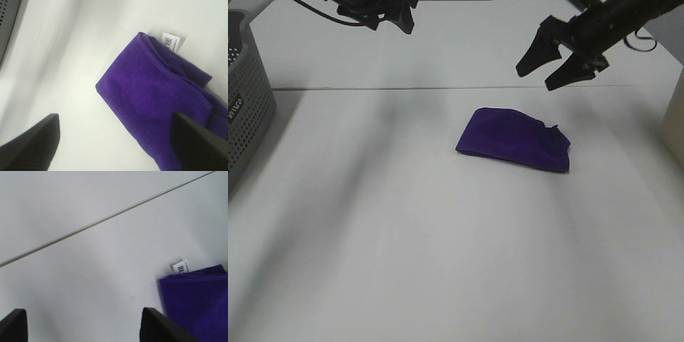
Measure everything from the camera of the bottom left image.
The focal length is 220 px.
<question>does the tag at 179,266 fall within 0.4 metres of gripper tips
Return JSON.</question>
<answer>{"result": true}</answer>
